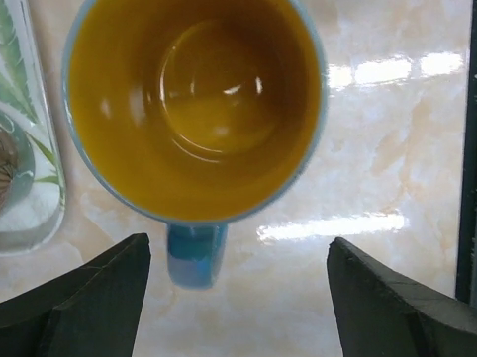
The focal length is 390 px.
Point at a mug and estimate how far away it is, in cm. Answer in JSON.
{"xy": [194, 84], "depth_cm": 21.0}
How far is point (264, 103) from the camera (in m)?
0.211
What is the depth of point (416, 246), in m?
0.251
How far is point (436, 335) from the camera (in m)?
0.066
